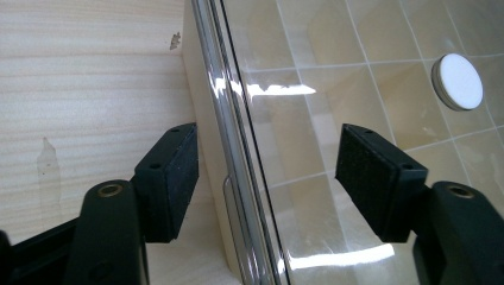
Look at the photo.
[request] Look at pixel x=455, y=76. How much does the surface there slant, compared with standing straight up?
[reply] 89 degrees
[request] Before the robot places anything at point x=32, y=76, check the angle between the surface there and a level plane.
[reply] 0 degrees
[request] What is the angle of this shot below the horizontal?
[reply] 67 degrees
